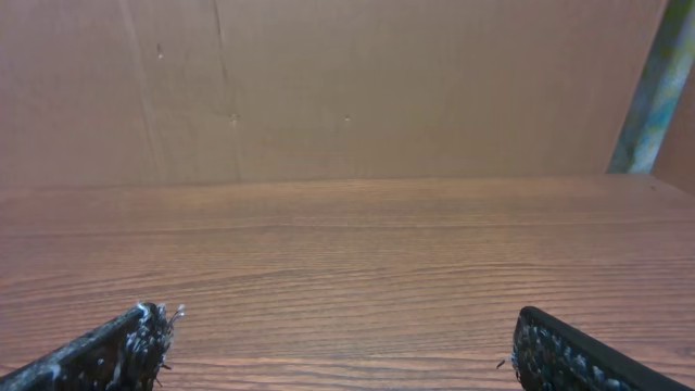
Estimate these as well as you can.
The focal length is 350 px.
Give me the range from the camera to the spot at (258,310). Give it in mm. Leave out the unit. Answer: 354
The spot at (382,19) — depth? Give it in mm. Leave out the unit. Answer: 534
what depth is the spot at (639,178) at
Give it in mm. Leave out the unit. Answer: 620
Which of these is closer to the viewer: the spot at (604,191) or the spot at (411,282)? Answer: spot at (411,282)
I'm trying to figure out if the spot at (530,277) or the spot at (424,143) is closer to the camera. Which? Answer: spot at (530,277)
